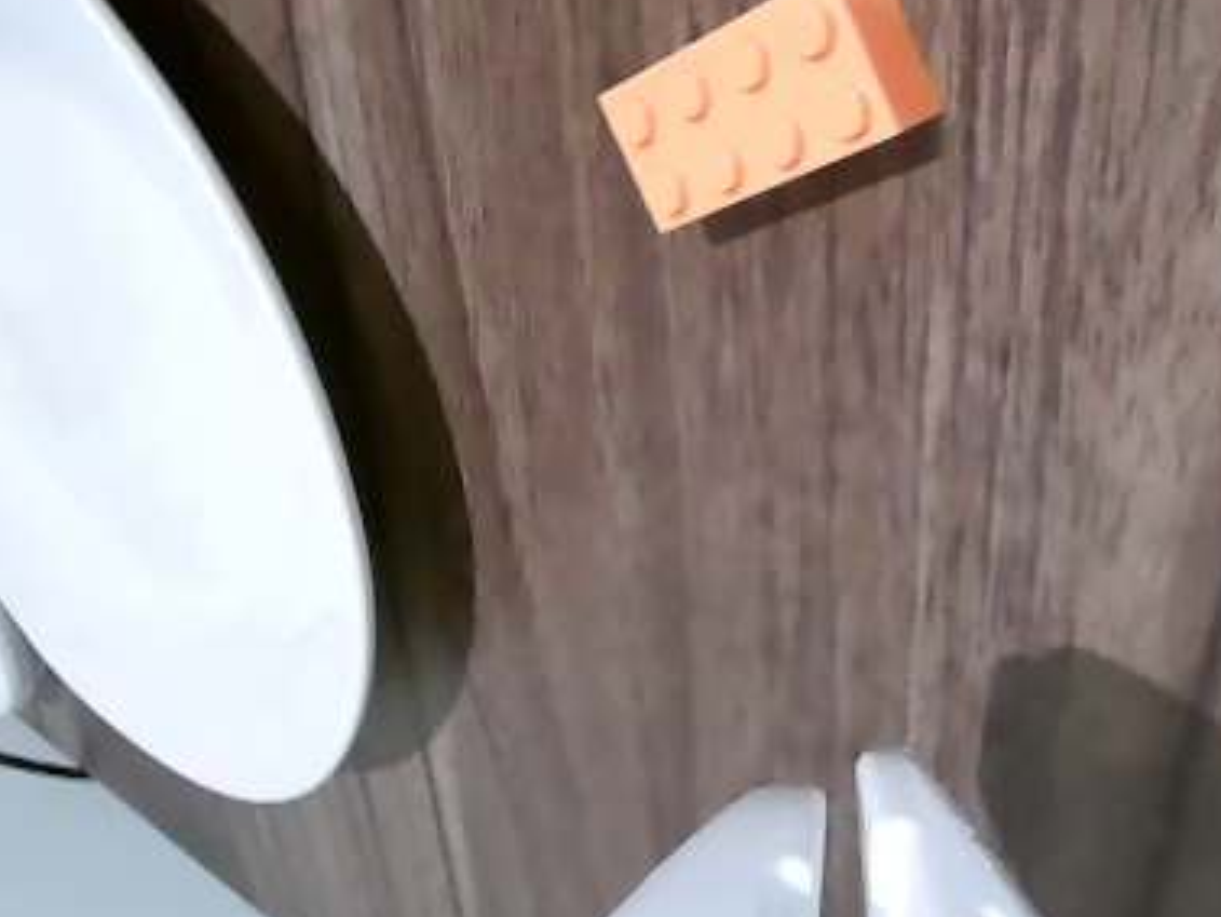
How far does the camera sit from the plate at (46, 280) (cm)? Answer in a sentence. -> The camera sees the plate at (46, 280) at a depth of 24.0cm.
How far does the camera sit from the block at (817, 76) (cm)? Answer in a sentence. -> The camera sees the block at (817, 76) at a depth of 10.8cm.
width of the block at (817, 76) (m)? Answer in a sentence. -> Width-wise, the block at (817, 76) comes in at 0.016m.
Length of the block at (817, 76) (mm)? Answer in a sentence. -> Lengthwise, the block at (817, 76) comes in at around 33mm.
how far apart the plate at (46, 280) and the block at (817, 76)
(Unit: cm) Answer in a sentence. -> A string stretched from the plate at (46, 280) to the block at (817, 76) would measure 20.1cm.
